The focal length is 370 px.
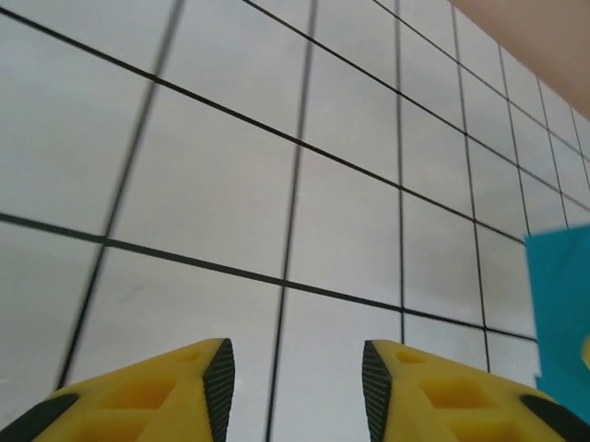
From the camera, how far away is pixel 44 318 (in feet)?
0.50

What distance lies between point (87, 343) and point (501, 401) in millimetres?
159

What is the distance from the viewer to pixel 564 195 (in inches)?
18.97

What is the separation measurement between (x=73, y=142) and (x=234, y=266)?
10.2cm

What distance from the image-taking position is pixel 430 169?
331 millimetres

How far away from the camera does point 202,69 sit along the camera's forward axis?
0.753 feet

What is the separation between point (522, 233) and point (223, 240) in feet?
1.12

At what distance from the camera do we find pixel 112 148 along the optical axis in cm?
18.7

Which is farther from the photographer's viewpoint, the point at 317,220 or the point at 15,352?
the point at 317,220

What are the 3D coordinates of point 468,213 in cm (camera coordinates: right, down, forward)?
(16.7, -1.0, 34.5)

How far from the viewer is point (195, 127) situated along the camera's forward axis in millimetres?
215

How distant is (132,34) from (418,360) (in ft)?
0.75

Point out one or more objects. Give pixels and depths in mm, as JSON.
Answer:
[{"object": "paper plane", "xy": [562, 313], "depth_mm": 225}]

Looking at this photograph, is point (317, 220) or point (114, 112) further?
point (317, 220)

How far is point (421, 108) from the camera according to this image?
35.4 cm

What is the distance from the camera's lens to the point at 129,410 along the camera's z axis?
0.06 meters

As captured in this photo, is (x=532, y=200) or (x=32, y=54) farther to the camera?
(x=532, y=200)

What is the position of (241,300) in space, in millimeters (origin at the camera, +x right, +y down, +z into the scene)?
(-29, 43, 201)
